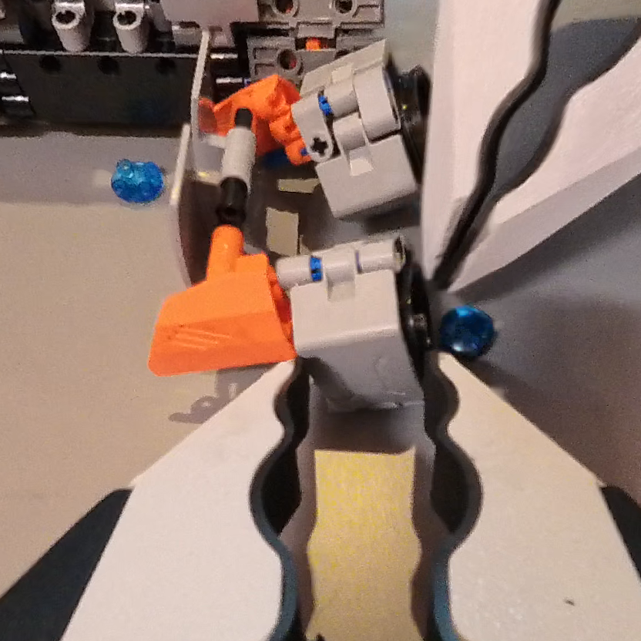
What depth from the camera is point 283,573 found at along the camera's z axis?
7.5 centimetres

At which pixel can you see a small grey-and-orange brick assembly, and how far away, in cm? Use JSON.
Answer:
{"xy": [343, 319], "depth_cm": 13.8}

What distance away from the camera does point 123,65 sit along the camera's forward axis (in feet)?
0.641

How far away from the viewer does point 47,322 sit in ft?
0.631

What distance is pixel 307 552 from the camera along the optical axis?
15.5 centimetres

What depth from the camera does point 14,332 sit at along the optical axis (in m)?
0.191

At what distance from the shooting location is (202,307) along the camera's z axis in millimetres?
145

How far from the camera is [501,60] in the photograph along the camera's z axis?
0.130 m

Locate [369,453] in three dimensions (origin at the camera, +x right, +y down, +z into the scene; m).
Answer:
(0.014, 0.039, 0.168)

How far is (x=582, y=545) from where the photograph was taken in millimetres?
76

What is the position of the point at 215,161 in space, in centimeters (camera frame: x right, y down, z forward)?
(-2.5, -3.7, 16.7)

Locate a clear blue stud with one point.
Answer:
(137, 180)
